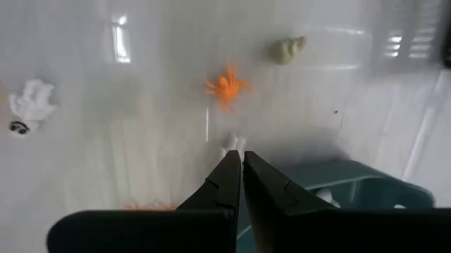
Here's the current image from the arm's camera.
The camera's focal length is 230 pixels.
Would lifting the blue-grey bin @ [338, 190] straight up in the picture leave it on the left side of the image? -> no
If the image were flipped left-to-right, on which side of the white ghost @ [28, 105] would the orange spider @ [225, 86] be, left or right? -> left
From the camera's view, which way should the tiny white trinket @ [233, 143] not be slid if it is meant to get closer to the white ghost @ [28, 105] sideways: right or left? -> right
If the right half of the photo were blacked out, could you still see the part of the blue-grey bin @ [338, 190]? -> no
